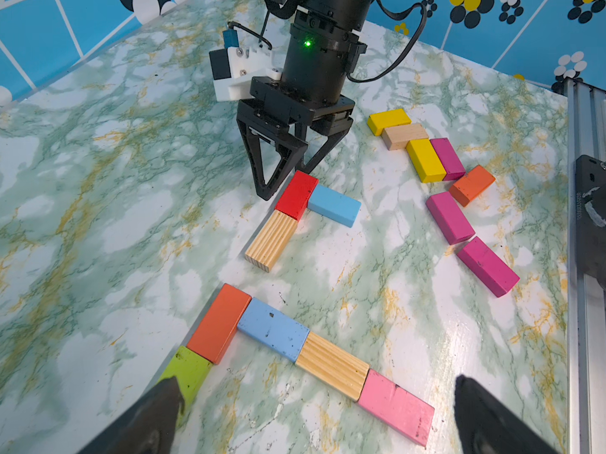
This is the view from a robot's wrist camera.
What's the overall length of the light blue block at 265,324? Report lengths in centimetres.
Around 5.9 centimetres, longest side.
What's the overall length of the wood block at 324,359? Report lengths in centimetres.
Around 5.8 centimetres, longest side.
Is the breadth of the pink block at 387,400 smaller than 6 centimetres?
Yes
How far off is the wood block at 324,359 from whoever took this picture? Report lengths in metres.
0.249 metres.
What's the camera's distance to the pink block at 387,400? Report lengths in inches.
Close to 9.4 inches.
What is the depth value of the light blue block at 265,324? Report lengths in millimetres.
Close to 257 millimetres.
